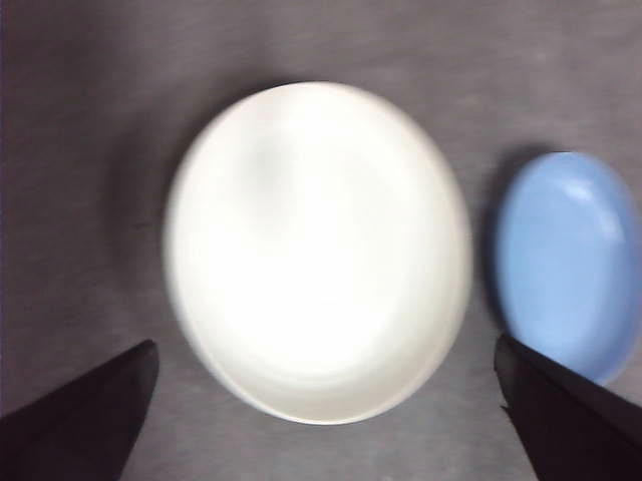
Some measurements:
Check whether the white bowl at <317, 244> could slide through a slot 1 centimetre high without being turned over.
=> no
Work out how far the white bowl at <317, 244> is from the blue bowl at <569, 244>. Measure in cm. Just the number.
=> 25.1
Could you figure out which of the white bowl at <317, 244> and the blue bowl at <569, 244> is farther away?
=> blue bowl
